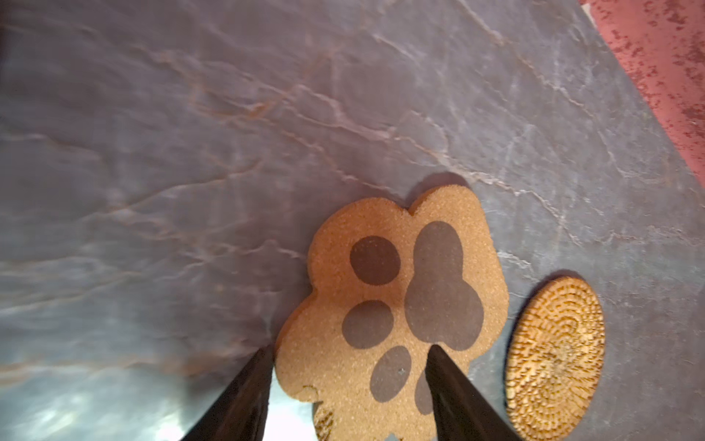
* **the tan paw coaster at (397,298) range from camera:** 11 centimetres
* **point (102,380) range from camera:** 8 centimetres
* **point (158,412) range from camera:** 8 centimetres
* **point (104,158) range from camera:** 8 centimetres
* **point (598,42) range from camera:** 17 centimetres
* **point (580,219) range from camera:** 18 centimetres
